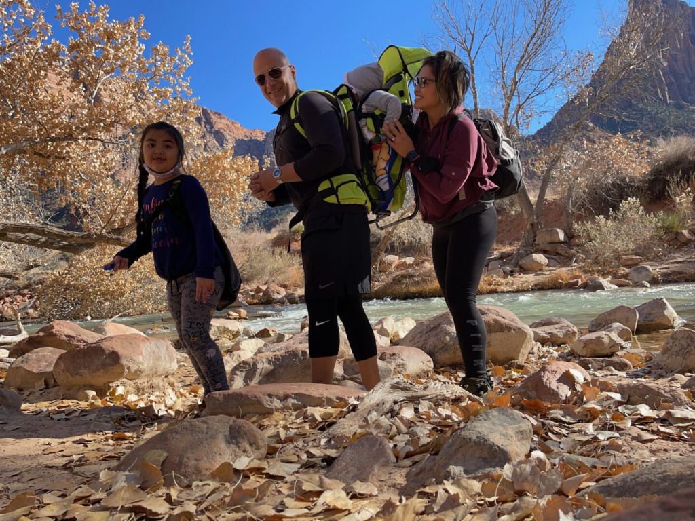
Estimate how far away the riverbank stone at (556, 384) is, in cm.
243.8
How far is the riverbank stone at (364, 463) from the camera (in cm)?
167.0
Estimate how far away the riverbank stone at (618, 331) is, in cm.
521.9
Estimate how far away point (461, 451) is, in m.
1.557
